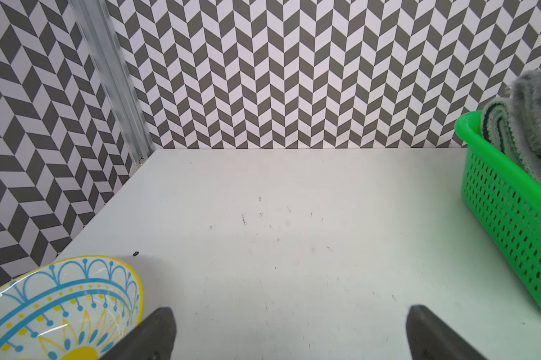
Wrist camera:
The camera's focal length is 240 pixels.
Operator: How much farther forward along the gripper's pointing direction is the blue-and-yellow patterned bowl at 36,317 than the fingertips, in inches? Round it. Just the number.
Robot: 2
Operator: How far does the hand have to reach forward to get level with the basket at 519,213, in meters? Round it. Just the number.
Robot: 0.12
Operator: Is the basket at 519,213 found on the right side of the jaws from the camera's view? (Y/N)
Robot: Y
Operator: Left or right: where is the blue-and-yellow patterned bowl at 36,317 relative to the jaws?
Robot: left
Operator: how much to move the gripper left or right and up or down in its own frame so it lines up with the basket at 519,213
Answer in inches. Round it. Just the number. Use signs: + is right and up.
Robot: 9, -2
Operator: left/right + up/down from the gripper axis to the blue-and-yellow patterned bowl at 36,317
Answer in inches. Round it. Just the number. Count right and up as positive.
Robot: -7, -4
